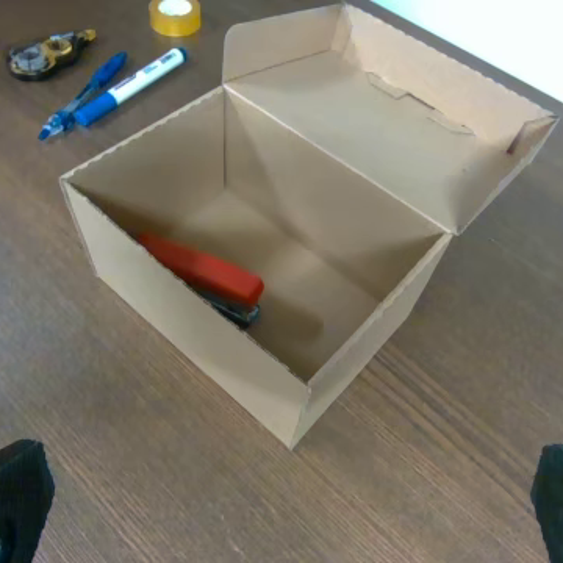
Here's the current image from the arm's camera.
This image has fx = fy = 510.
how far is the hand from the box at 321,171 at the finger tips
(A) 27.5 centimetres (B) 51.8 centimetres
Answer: A
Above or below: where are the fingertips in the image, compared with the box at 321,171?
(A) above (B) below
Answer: B
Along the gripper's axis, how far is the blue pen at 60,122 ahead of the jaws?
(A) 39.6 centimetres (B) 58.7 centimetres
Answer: A
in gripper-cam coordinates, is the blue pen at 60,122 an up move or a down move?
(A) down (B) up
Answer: B
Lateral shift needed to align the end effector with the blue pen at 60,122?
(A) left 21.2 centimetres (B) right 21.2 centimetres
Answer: A
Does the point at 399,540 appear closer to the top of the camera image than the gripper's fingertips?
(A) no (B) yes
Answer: A
